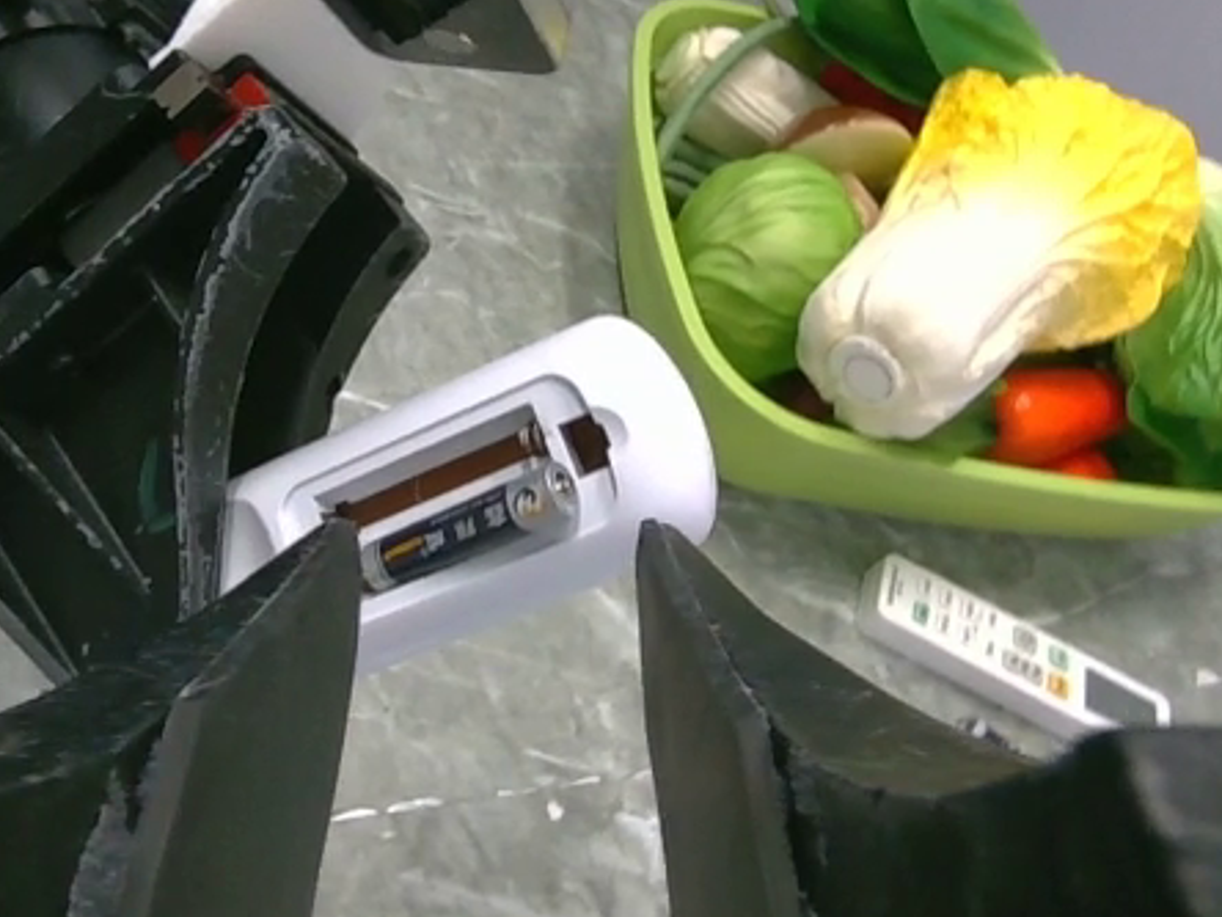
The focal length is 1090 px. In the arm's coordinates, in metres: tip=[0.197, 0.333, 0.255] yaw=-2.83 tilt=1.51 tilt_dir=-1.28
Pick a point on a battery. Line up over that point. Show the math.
Battery: at (540, 505)
Where the gripper would land: (264, 913)
Offset right in the image ≈ 0.015 m
Offset up in the image ≈ 0.024 m
Image right, in the arm's axes = (cos(yaw), sin(yaw)) = (cos(-2.83), sin(-2.83)) = (-0.952, -0.307)
Image up, in the arm's axes = (-sin(yaw), cos(yaw)) = (0.307, -0.952)
Move = offset right × image right + offset up × image up = 0.015 × (-0.952, -0.307) + 0.024 × (0.307, -0.952) = (-0.007, -0.027) m
Goal = tip + move = (0.197, 0.333) + (-0.007, -0.027) = (0.190, 0.306) m
Distance to move = √((-0.007)² + (-0.027)²) = 0.028 m
Lined up before moving (within 0.02 m)? 0.028 ≥ 0.02, so no
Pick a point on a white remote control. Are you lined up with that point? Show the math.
White remote control: at (917, 615)
Where the gripper would land: (264, 913)
Offset right in the image ≈ 0.256 m
Offset up in the image ≈ 0.136 m
Image right, in the arm's axes = (cos(yaw), sin(yaw)) = (cos(-2.83), sin(-2.83)) = (-0.952, -0.307)
Image up, in the arm's axes = (-sin(yaw), cos(yaw)) = (0.307, -0.952)
Move = offset right × image right + offset up × image up = 0.256 × (-0.952, -0.307) + 0.136 × (0.307, -0.952) = (-0.202, -0.208) m
Goal = tip + move = (0.197, 0.333) + (-0.202, -0.208) = (-0.005, 0.125) m
Distance to move = √((-0.202)² + (-0.208)²) = 0.290 m
Lined up (within 0.02 m)? 0.290 ≥ 0.02, so no
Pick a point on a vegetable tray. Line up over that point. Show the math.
Vegetable tray: at (772, 450)
Where the gripper would land: (264, 913)
Offset right in the image ≈ 0.168 m
Offset up in the image ≈ 0.175 m
Image right, in the arm's axes = (cos(yaw), sin(yaw)) = (cos(-2.83), sin(-2.83)) = (-0.952, -0.307)
Image up, in the arm's axes = (-sin(yaw), cos(yaw)) = (0.307, -0.952)
Move = offset right × image right + offset up × image up = 0.168 × (-0.952, -0.307) + 0.175 × (0.307, -0.952) = (-0.106, -0.218) m
Goal = tip + move = (0.197, 0.333) + (-0.106, -0.218) = (0.091, 0.115) m
Distance to move = √((-0.106)² + (-0.218)²) = 0.242 m
Lined up before moving (within 0.02 m)? 0.242 ≥ 0.02, so no
